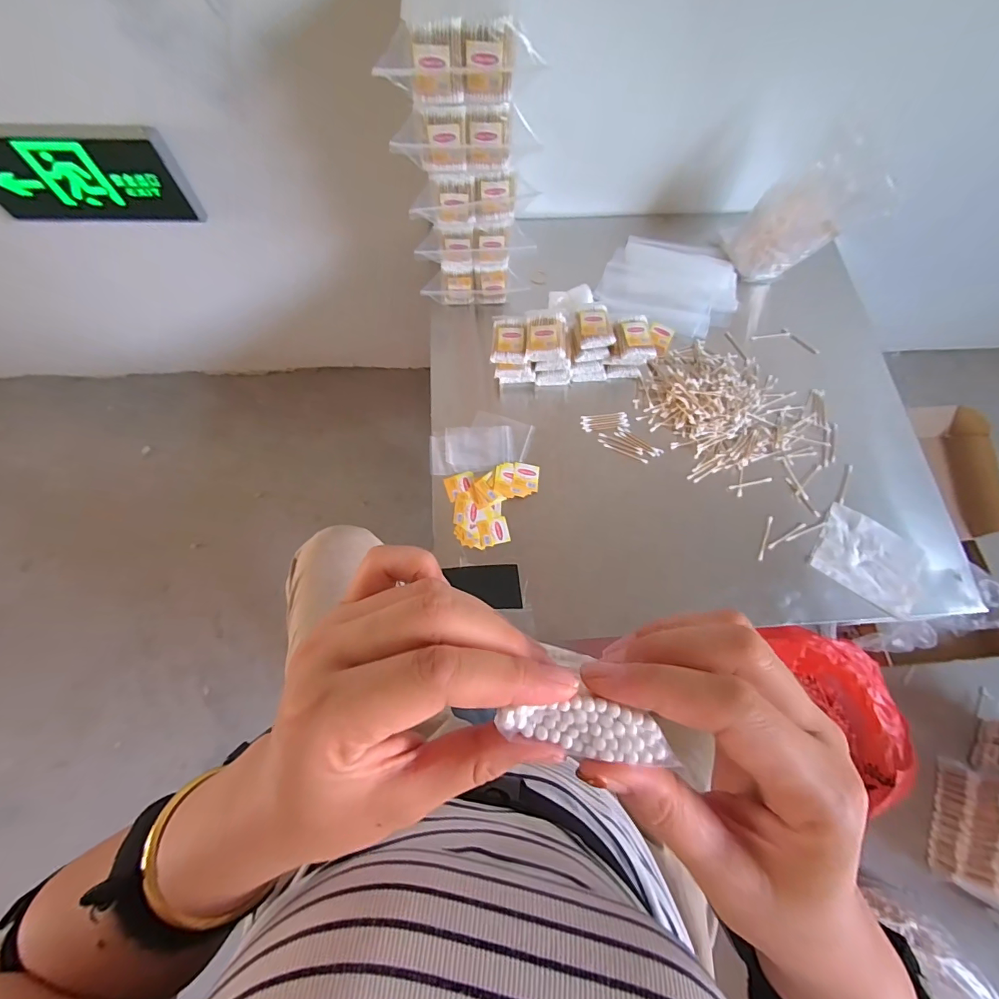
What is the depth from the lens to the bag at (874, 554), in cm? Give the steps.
Opposite edges: (820, 530), (921, 593)
True size across the view ~ 17.2 cm
Size in pixels = sqrt((921 - 820)**2 + (593 - 530)**2) = 119 px
Focal length ~ 440 px
Distance from the camera = focal length * true size / size in pixels = 440 * 17.2 / 119 = 63.6 cm
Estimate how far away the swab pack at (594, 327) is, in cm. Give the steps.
Opposite edges: (594, 303), (594, 348)
True size across the view ~ 7.3 cm
Size in pixels = 348 - 303 = 45 px
Distance from the camera = focal length * true size / size in pixels = 440 * 7.3 / 45 = 71.4 cm
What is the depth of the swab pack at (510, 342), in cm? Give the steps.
Opposite edges: (507, 317), (507, 364)
True size across the view ~ 7.4 cm
Size in pixels = 364 - 317 = 47 px
Distance from the camera = focal length * true size / size in pixels = 440 * 7.4 / 47 = 69.3 cm
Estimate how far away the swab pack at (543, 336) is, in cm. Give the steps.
Opposite edges: (545, 311), (545, 362)
True size across the view ~ 7.9 cm
Size in pixels = 362 - 311 = 51 px
Distance from the camera = focal length * true size / size in pixels = 440 * 7.9 / 51 = 68.2 cm
